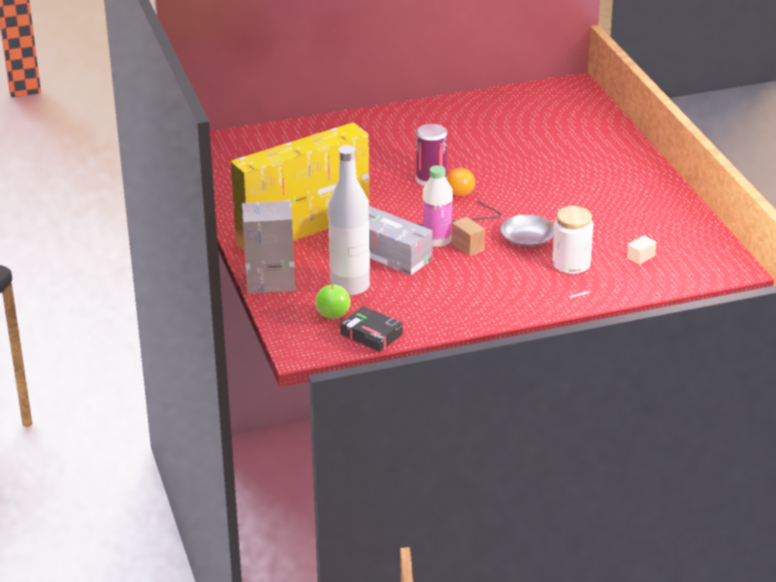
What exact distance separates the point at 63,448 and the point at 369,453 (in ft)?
5.321

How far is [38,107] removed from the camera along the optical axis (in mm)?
6016

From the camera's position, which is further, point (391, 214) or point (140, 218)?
point (140, 218)

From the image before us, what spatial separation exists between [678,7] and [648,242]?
2421mm

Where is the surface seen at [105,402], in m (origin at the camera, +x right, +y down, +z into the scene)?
(-0.727, 0.286, 4.673)

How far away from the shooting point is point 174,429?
3989 mm

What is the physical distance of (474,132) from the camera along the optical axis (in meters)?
4.060

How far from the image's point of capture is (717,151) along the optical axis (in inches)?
147.09

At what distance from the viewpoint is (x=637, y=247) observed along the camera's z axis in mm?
3591

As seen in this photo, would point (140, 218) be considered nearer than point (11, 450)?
Yes

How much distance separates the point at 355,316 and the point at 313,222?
0.353 m

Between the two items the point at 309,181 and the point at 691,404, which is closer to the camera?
the point at 691,404

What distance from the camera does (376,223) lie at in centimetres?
360.9

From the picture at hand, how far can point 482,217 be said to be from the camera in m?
3.748

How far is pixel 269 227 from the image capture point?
3.451m

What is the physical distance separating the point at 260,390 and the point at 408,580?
1814 mm

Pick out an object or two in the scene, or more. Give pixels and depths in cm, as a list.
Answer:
- box (398, 242): 355.7 cm

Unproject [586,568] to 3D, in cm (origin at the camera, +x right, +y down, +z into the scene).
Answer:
(37.3, 52.2, 341.3)
